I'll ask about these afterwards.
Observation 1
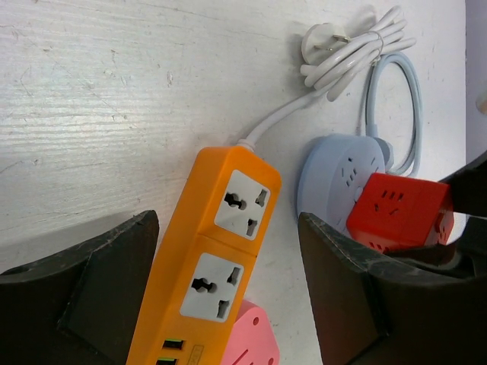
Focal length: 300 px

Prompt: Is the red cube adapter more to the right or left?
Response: right

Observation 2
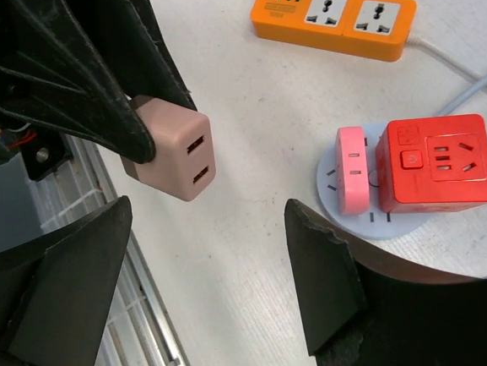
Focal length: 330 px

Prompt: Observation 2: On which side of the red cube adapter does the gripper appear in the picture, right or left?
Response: left

